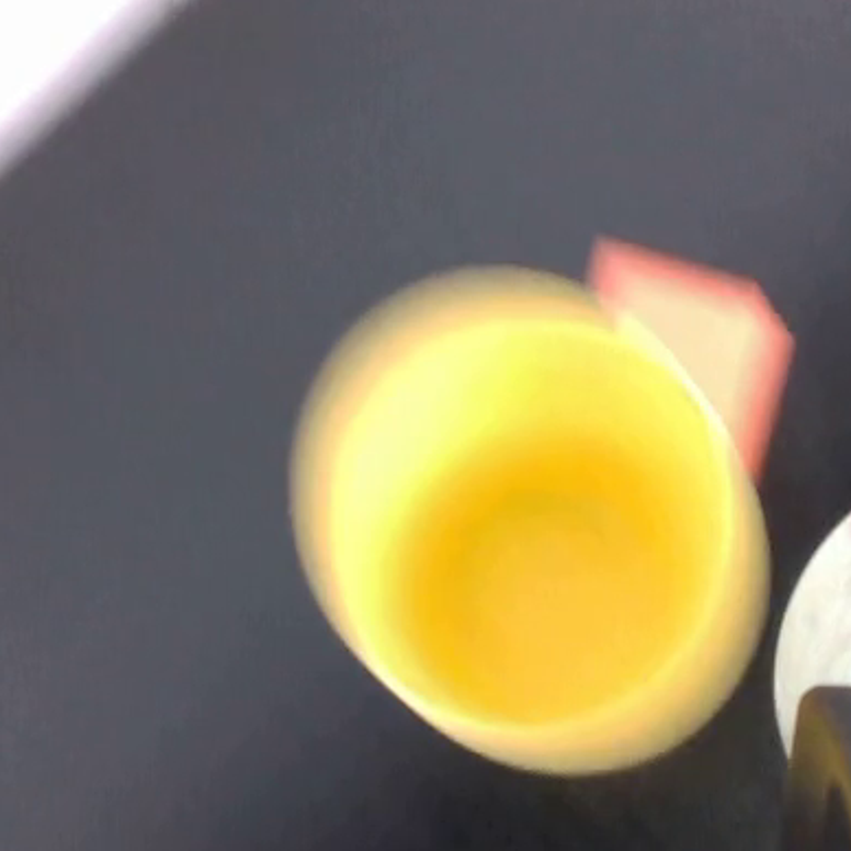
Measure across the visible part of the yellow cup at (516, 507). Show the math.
Real span ~ 13.7 cm
Endpoints: (346, 337), (717, 708)
Span in the image = sqrt((717 - 346)**2 + (708 - 337)**2) = 525 px
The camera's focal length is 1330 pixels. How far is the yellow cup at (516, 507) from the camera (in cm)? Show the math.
Depth = focal length * real span / span in the image = 1330 * 13.7 / 525 = 34.7 cm
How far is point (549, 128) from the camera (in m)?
0.376
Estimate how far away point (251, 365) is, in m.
0.368
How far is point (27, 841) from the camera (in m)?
0.340
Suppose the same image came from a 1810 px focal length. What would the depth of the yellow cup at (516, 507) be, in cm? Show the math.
Depth = focal length * real span / span in the image = 1810 * 13.7 / 525 = 47.2 cm
